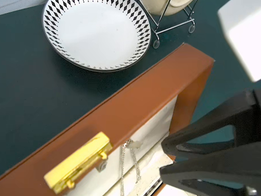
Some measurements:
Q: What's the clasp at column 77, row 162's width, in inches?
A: 0.4 in
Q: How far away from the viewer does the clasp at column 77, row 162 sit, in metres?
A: 0.090 m
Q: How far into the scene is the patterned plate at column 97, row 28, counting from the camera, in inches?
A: 15.9 in
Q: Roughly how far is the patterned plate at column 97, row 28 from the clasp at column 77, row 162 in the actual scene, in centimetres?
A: 37.3 cm
